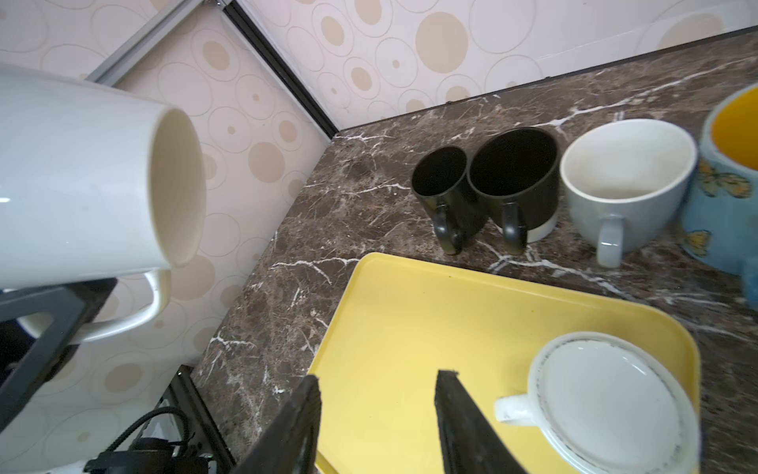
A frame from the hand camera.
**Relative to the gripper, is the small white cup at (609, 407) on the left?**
No

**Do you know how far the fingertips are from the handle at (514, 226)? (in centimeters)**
21.5

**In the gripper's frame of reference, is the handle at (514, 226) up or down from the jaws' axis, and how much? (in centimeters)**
down by 2.1

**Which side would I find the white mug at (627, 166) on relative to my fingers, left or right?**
right

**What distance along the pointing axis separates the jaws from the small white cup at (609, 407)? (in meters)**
0.037

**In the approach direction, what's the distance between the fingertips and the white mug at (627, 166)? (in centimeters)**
17.5

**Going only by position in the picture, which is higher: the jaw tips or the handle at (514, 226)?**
The handle at (514, 226)

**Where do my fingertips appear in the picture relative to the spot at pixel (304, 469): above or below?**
Above

